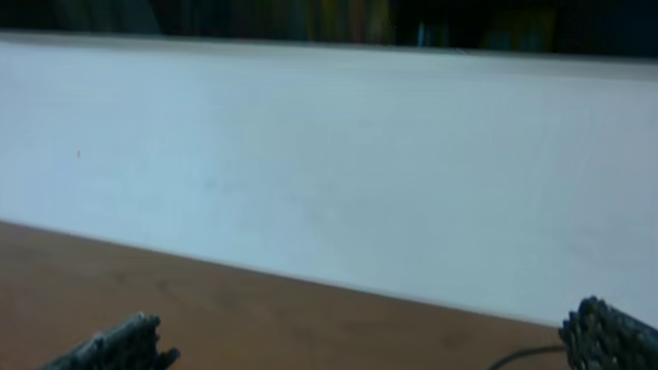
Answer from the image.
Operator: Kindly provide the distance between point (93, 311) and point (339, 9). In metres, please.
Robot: My estimate is 0.565 metres.
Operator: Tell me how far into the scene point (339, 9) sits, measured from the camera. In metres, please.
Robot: Depth: 0.644 metres.
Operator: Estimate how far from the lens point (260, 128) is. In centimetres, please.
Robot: Roughly 66.6 centimetres.
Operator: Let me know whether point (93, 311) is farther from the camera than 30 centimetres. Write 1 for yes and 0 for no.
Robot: 1
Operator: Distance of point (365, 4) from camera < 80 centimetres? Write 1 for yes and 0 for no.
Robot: 1
